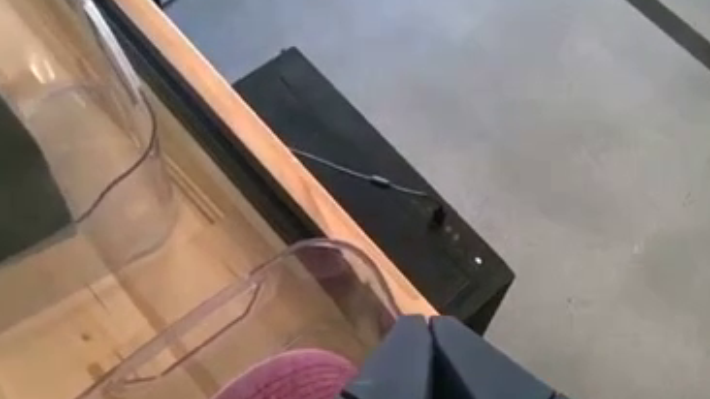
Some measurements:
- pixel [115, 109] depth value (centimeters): 45.4
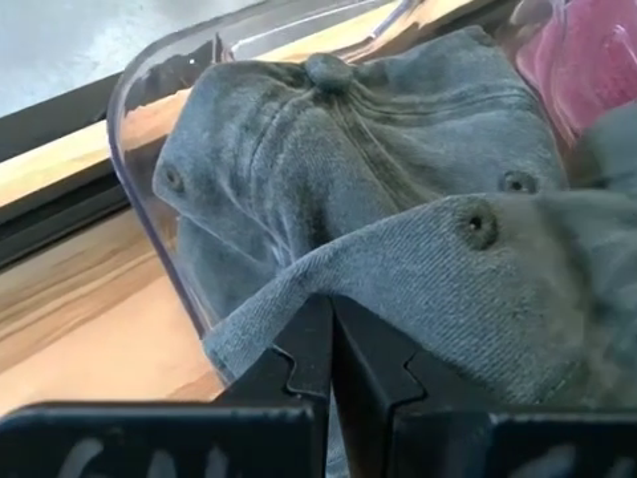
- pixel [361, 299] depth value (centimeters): 10.4
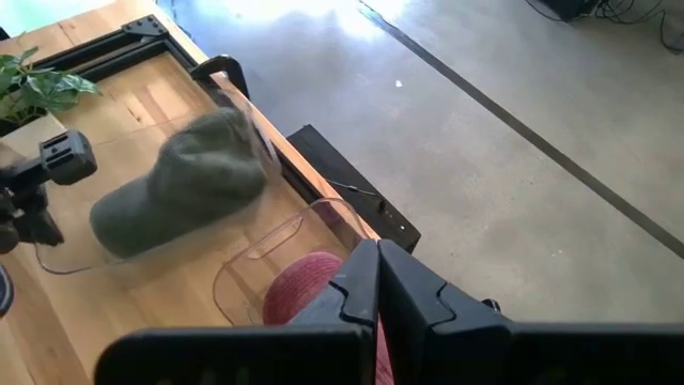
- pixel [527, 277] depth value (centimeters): 135.4
